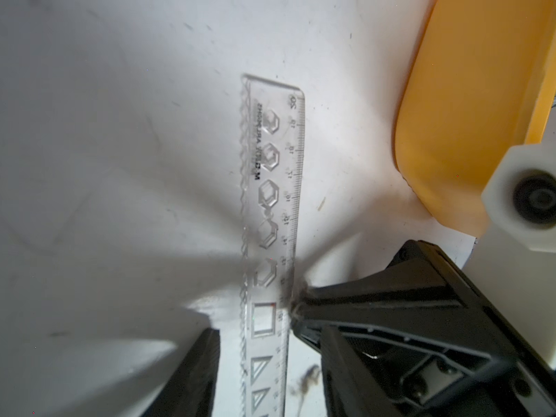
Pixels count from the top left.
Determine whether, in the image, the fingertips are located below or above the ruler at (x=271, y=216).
below
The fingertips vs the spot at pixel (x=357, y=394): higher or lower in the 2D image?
higher
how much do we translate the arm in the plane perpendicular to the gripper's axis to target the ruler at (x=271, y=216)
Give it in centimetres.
left 0.0; up 3.7
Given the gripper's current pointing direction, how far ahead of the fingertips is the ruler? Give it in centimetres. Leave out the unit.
2.7
